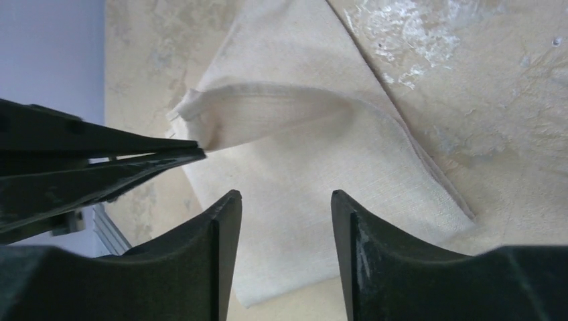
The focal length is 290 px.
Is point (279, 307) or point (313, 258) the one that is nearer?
point (313, 258)

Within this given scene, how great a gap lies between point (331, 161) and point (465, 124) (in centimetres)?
9.8

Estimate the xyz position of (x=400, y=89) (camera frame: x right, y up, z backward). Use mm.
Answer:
(75, 51, -195)

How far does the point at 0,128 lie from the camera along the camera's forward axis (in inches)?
4.56

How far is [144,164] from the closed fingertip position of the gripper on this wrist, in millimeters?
90

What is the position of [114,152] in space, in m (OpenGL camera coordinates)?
(-0.098, 0.008, -0.163)

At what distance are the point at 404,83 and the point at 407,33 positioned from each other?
0.107ft

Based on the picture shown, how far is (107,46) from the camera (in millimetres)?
537

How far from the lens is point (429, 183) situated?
0.620 ft

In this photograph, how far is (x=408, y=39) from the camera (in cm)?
18.9

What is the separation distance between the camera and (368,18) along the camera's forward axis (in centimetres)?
20.5

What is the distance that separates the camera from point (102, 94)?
0.60 metres

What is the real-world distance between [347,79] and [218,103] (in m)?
0.10

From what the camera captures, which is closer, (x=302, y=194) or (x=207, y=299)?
(x=207, y=299)

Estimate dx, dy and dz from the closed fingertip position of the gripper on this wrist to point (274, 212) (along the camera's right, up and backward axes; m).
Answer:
(-0.013, -0.031, -0.136)

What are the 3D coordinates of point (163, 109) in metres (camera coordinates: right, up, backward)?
(-0.180, 0.081, -0.416)

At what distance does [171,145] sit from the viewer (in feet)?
0.62

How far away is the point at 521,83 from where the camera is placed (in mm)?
153

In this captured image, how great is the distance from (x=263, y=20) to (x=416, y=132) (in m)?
0.18

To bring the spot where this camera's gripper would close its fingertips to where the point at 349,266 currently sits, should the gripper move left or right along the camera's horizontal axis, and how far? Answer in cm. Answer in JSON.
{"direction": "right", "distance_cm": 2.5}

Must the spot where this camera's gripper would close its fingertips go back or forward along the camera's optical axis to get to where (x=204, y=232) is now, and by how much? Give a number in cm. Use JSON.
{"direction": "back", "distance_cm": 6.0}

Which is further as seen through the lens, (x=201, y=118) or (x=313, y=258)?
(x=313, y=258)

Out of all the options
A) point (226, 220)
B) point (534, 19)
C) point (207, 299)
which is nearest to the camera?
point (207, 299)

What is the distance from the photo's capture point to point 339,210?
13.2 cm

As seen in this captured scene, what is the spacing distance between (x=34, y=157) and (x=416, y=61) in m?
0.22

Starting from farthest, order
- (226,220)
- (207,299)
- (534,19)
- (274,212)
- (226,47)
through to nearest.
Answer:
(226,47)
(274,212)
(534,19)
(226,220)
(207,299)

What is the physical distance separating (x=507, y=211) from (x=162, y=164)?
0.21 meters
